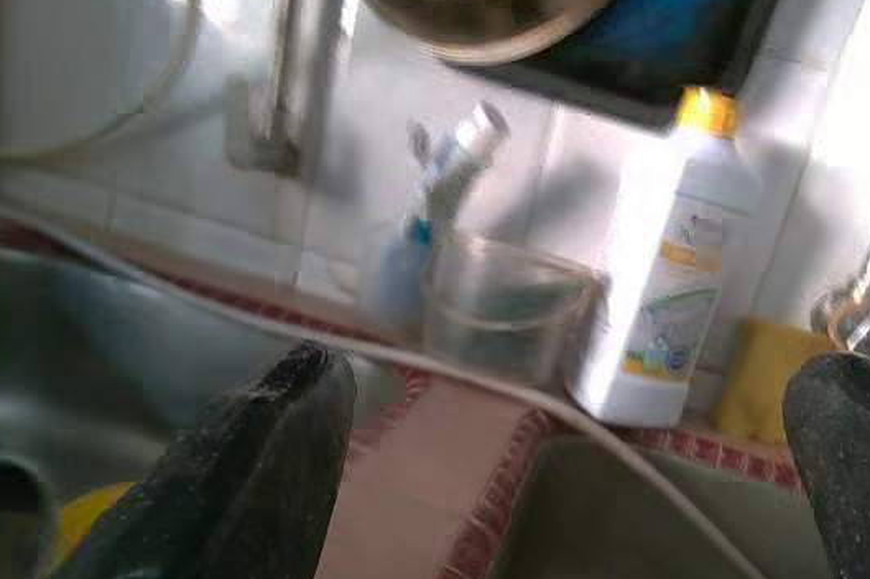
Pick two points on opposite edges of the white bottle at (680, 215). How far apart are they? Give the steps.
True span ~ 22.5 cm
Endpoints: (606, 422), (723, 97)
Span in pixels = sqrt((723 - 606)**2 + (422 - 97)**2) = 345 px
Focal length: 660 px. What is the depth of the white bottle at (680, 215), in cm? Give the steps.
Distance from the camera = focal length * true span / span in pixels = 660 * 22.5 / 345 = 43.0 cm
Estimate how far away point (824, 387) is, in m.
0.091
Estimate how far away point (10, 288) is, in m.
0.517
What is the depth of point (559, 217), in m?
0.532
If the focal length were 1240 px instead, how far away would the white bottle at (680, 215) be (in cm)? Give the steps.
Distance from the camera = focal length * true span / span in pixels = 1240 * 22.5 / 345 = 80.9 cm
